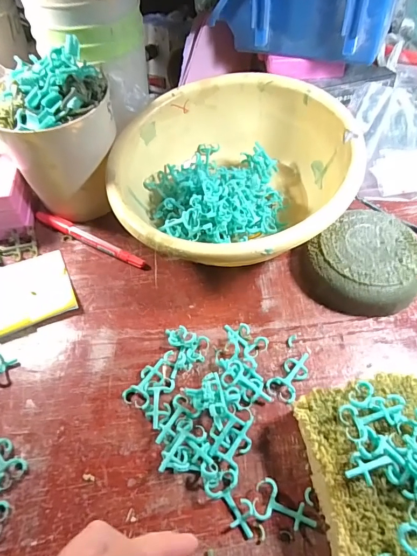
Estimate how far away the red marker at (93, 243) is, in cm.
39.8
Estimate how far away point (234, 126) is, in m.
0.329
